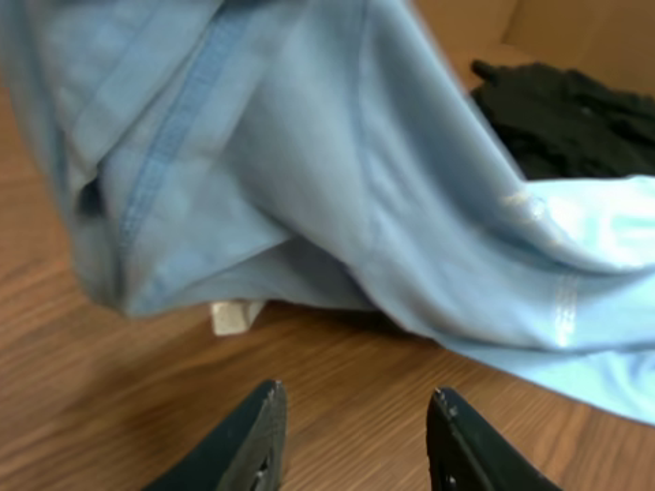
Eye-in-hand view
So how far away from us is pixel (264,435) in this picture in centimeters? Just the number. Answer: 7.7
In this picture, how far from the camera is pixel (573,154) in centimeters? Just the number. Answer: 54.5
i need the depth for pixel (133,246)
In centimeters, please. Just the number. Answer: 13.1
